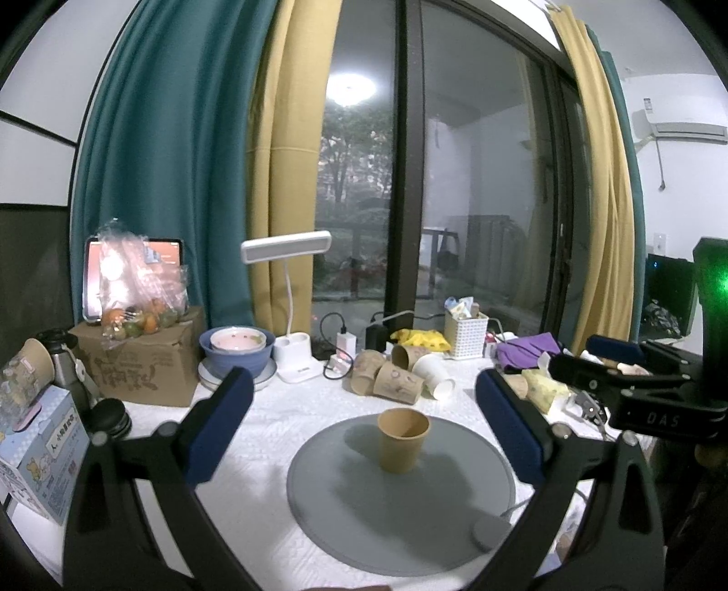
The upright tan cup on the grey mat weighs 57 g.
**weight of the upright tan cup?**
57 g

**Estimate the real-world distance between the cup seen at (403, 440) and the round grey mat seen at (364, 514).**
11.7 cm

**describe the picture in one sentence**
A wrist or gripper camera looks over a cluttered white-covered table with a tan cup standing on a grey mat, in front of tall windows with teal and yellow curtains.

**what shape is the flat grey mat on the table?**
The grey mat is round.

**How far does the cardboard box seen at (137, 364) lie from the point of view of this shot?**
35.8 cm

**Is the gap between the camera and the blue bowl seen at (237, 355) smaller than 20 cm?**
no

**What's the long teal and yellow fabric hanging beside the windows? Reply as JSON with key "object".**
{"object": "curtains"}

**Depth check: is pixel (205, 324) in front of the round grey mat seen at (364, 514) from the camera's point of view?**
no

